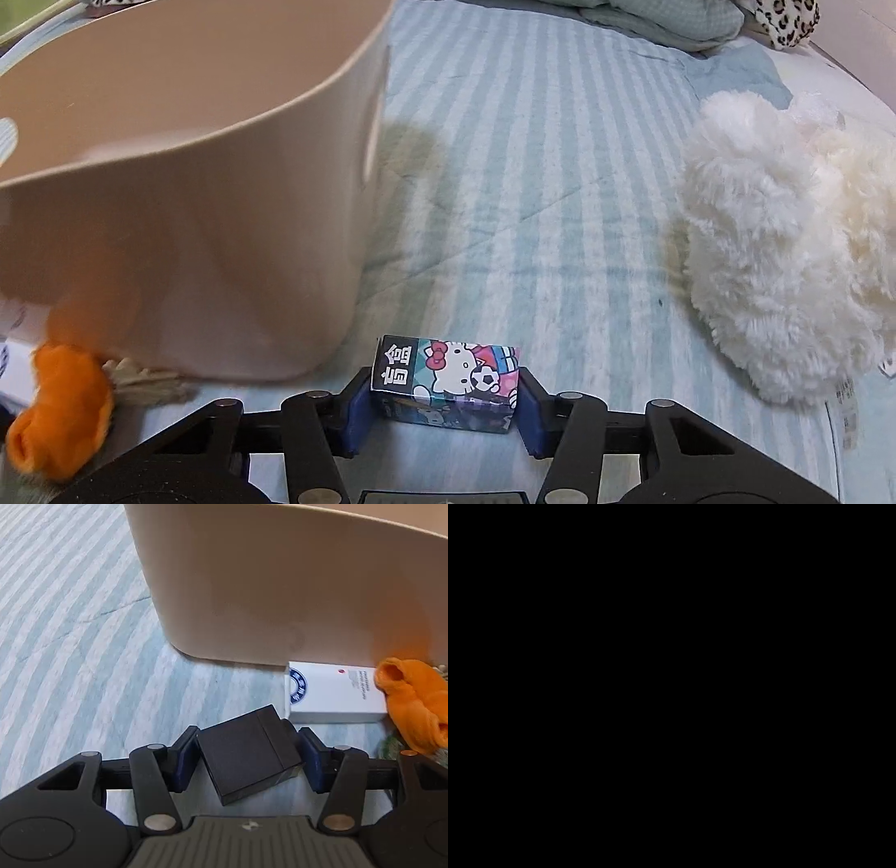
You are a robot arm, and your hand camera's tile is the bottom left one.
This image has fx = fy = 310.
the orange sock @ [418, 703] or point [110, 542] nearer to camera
The orange sock @ [418, 703] is nearer the lens.
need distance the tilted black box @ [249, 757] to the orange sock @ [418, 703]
96 mm
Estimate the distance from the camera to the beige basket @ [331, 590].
That's 120 mm.
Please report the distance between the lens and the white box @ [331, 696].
The camera is 164 mm from the white box @ [331, 696].
